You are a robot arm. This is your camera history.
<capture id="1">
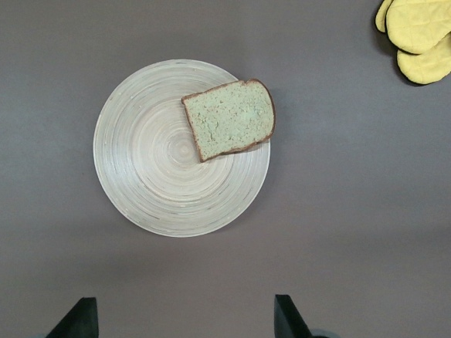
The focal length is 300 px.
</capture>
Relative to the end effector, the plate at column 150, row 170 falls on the left.
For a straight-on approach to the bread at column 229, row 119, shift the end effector 4.8 centimetres right and 14.6 centimetres up.
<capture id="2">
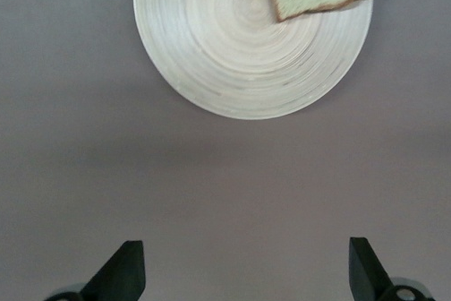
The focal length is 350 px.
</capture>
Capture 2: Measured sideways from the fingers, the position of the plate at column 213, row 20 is 6.8 centimetres left.
